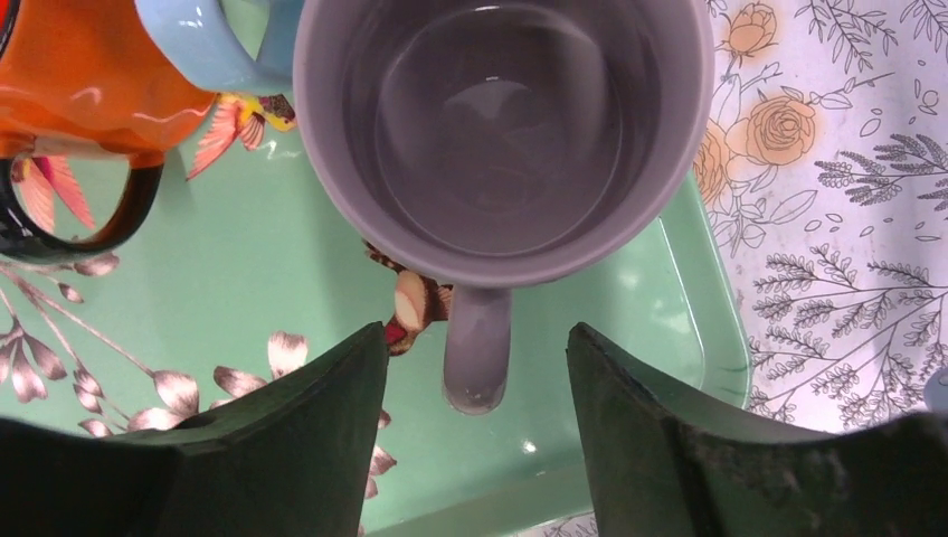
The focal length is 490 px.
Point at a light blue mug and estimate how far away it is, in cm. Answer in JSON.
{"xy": [186, 25], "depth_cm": 9.0}
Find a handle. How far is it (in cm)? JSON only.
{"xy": [479, 319], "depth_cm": 11.2}
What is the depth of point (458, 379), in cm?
11.7
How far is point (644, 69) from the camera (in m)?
0.12
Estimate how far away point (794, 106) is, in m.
0.19
